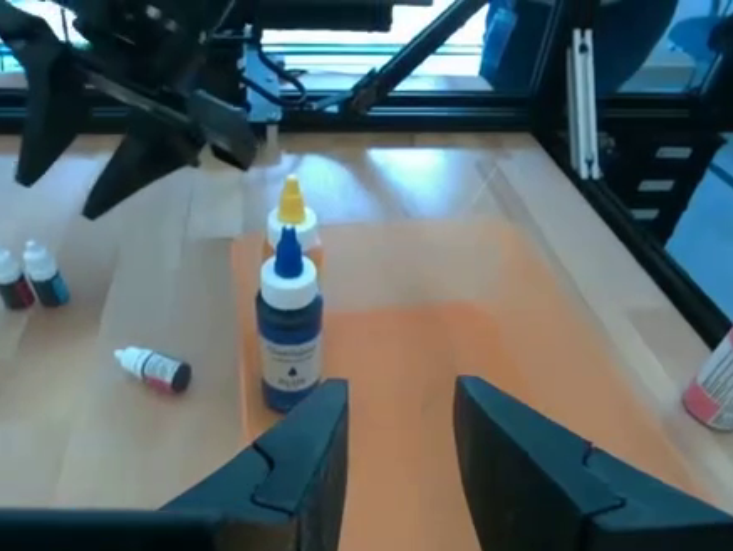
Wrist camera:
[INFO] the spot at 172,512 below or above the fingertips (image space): below
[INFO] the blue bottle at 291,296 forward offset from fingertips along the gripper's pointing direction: 15.1 centimetres
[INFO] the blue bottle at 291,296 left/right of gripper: left
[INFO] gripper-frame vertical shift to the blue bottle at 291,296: 2.8 centimetres down
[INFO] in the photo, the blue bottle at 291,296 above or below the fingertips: above
